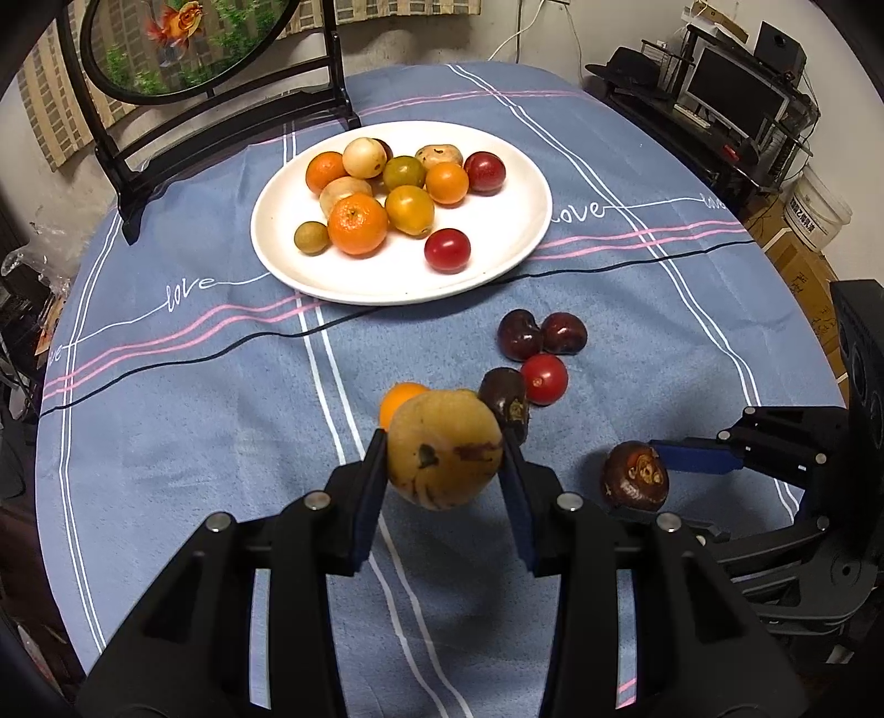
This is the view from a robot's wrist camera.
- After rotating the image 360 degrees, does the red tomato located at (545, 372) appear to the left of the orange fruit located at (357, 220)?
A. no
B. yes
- A.
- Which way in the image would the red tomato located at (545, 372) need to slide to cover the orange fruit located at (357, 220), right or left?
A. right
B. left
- B.
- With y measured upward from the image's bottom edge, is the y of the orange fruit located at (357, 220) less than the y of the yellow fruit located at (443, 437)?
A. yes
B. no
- B.
